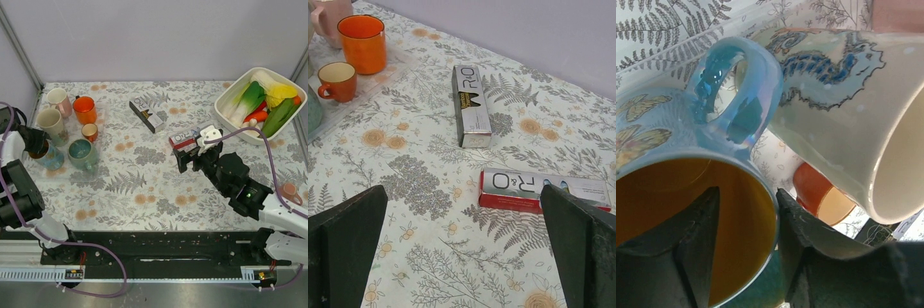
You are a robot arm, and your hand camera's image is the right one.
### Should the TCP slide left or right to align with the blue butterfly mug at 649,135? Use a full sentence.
Horizontally, the blue butterfly mug at 649,135 is offset from the gripper to the left.

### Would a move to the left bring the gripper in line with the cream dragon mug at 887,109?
No

